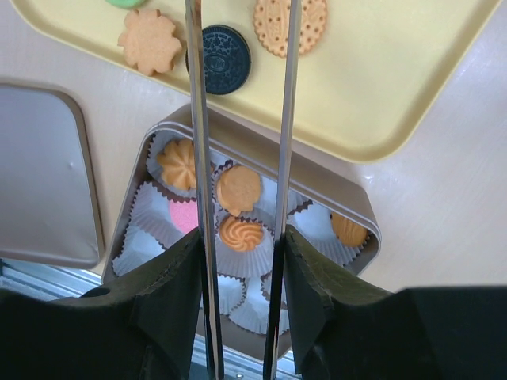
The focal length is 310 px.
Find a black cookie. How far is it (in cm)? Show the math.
Location: (225, 49)
Opposite edges: (225, 26), (228, 94)
Size in the image = √((228 - 225)² + (94 - 26)²) = 68 px
True size ≈ 4.5 cm
Depth = focal length × true size / size in the image = 310 × 4.5 / 68 = 20.5 cm
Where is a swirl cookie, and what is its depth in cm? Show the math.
Location: (240, 229)
Opposite edges: (220, 229), (262, 241)
Size in the image = √((262 - 220)² + (241 - 229)²) = 44 px
True size ≈ 4.0 cm
Depth = focal length × true size / size in the image = 310 × 4.0 / 44 = 28.2 cm
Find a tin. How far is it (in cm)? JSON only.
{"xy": [321, 172], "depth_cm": 25.1}
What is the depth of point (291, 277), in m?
0.103
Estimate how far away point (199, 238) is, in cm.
12.4
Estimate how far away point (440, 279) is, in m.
0.300
